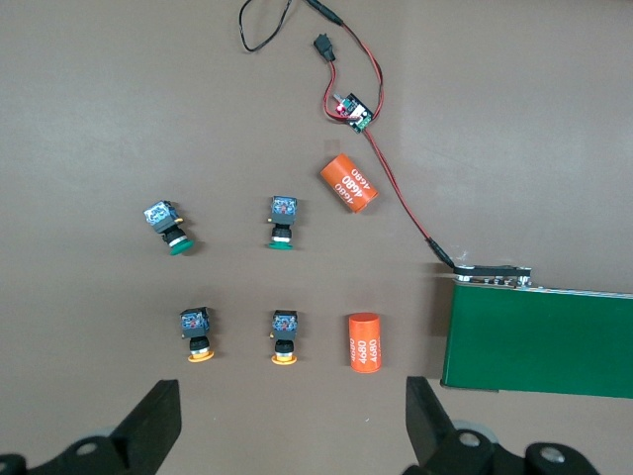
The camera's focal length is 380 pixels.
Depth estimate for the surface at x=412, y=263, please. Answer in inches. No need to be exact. It's roughly 24 in from the lens.
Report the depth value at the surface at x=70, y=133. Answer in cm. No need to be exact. Looks like 57 cm.
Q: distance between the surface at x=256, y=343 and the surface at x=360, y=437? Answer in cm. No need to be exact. roughly 24 cm
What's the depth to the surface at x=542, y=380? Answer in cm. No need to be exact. It's about 54 cm away.
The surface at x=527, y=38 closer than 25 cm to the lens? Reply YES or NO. NO
